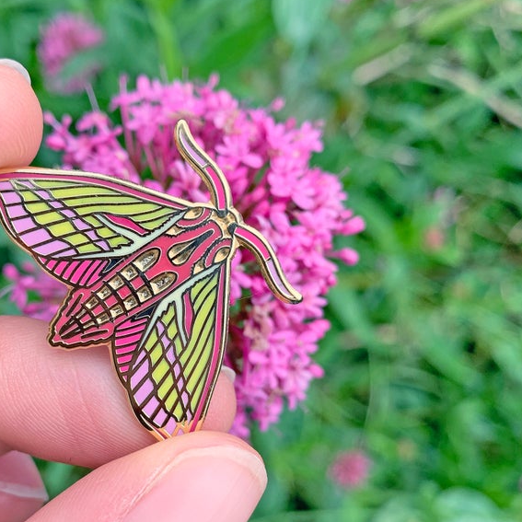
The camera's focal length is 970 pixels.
The physical width of the enamel pin seen at column 139, row 274 comes out to 26 mm.
The estimated width of the small pink blossom seen at column 259, row 203 is 39 mm.
